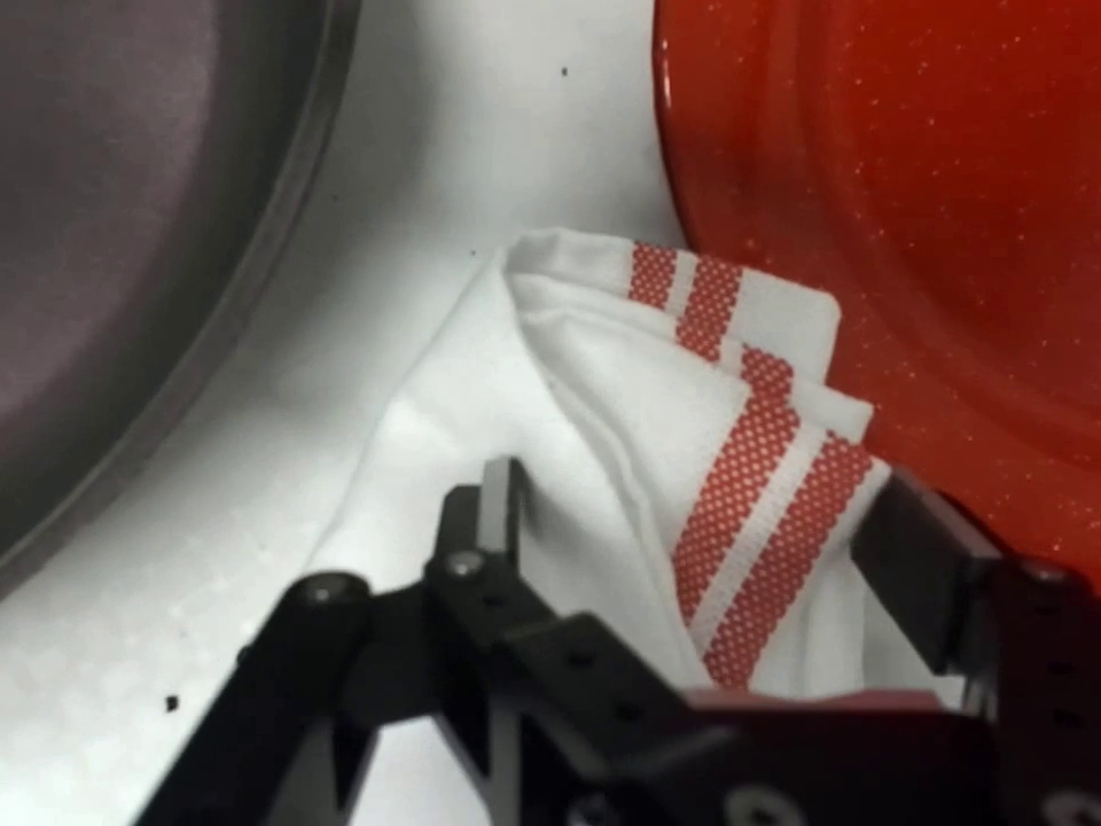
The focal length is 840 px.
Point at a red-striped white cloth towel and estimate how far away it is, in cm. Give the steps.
Pixel: (625, 359)
Edge pixels: (405, 379), (855, 521)
Apparent span = √((855 − 405)² + (521 − 379)²) = 472 px
True span ≈ 8.8 cm
Distance from the camera = focal length × true span / apparent span = 840 × 8.8 / 472 = 15.7 cm
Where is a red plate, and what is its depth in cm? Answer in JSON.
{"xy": [976, 162], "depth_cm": 19.9}
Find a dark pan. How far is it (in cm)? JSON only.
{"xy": [59, 147], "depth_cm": 19.3}
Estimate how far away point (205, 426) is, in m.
0.194
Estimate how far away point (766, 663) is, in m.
0.159
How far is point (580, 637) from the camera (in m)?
0.098
